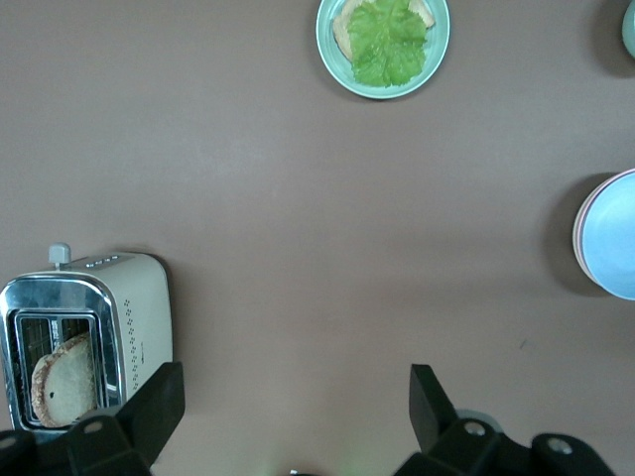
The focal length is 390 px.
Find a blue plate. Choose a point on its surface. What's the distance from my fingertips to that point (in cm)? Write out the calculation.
Where the fingertips would meet: at (296, 387), depth ≈ 16.4 cm
Blue plate: at (607, 242), depth ≈ 61.0 cm
Forward = object depth − fingertip depth = 61.0 − 16.4 = 44.6 cm
Right of the fingertips ≈ 47.0 cm
Down from the fingertips ≈ -6.2 cm
Distance = √(forward² + right² + down²) = √(44.6² + 47.0² + (-6.2)²) = 65.1 cm
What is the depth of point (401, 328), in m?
0.652
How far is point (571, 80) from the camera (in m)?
0.595
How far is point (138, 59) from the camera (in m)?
0.600
